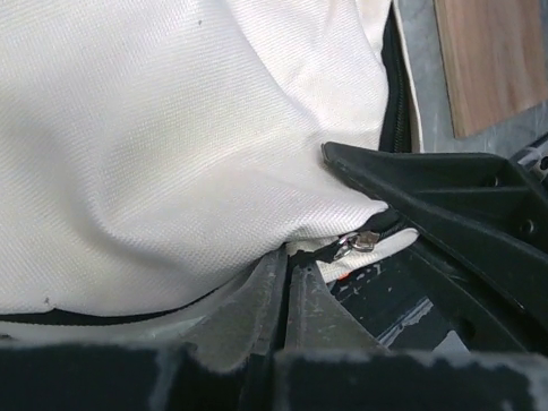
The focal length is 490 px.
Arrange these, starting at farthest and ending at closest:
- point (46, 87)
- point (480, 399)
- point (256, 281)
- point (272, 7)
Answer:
point (272, 7)
point (46, 87)
point (256, 281)
point (480, 399)

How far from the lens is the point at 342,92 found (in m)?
0.208

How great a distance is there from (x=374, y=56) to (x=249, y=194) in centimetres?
10.6

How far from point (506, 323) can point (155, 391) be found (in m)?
0.150

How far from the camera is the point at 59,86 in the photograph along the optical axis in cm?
15.1

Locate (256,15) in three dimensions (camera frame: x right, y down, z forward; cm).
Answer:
(-0.7, -7.4, 19.1)

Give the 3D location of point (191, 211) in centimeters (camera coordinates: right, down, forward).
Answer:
(-2.6, 0.2, 16.0)

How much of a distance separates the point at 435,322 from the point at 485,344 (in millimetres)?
317

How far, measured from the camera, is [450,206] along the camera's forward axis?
17.9 centimetres

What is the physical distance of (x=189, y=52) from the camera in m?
0.165

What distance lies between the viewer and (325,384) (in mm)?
32

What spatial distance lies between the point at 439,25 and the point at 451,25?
11 mm

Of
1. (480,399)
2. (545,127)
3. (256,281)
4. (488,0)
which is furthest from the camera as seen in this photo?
(545,127)

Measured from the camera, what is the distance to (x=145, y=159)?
6.37 inches

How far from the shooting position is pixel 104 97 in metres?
0.155

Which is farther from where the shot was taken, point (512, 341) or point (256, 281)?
point (512, 341)

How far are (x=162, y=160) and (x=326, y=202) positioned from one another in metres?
0.056

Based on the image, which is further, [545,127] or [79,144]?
[545,127]

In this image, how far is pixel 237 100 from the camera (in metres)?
0.175

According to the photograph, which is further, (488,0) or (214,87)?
(488,0)

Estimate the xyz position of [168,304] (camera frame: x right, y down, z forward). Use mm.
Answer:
(-35, 33, 167)

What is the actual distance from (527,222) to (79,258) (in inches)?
6.19

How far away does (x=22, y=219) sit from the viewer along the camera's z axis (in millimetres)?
154
